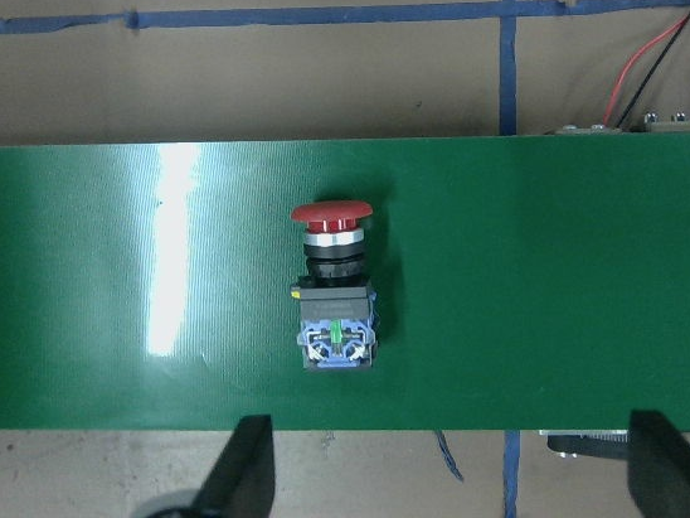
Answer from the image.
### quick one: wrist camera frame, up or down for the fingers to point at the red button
Up

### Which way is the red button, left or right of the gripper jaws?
Left

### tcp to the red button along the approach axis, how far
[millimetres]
123 millimetres

